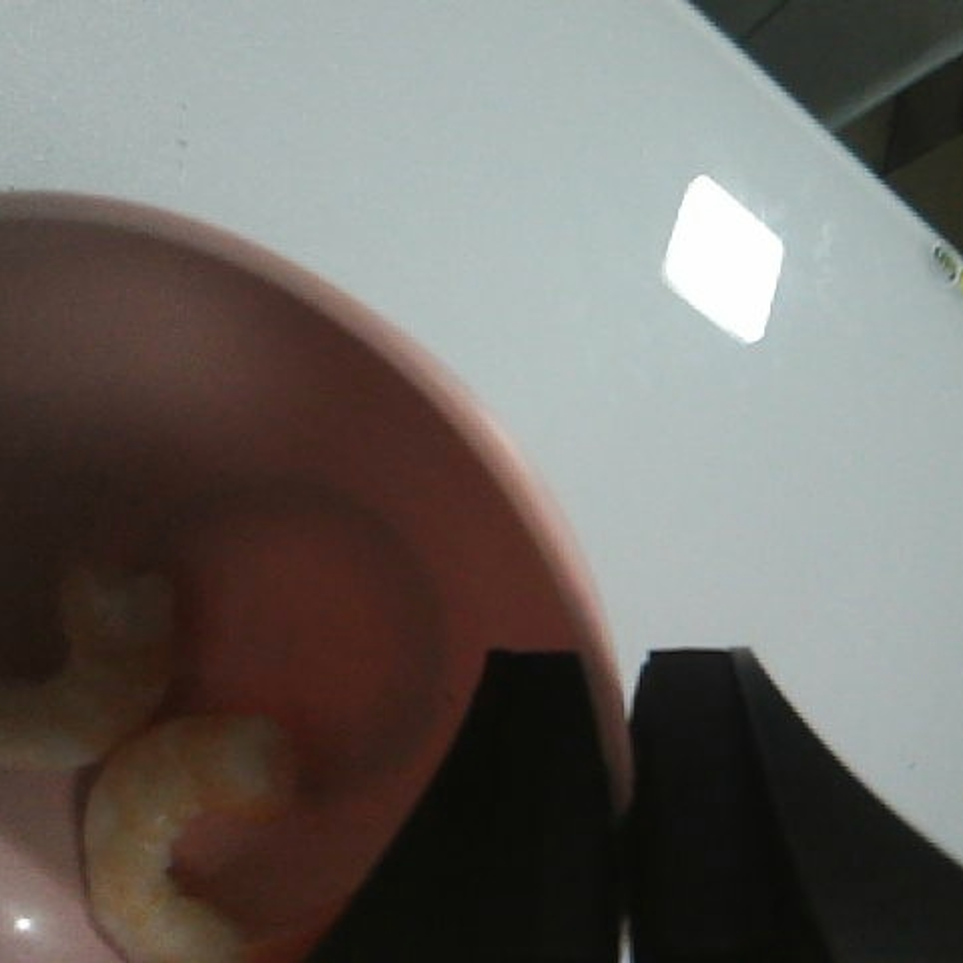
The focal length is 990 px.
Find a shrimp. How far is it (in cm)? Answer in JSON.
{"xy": [61, 721], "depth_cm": 17.2}
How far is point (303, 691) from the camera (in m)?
0.173
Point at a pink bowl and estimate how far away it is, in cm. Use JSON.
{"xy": [191, 412], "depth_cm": 15.7}
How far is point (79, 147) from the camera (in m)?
0.344
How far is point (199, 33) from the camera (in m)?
0.383
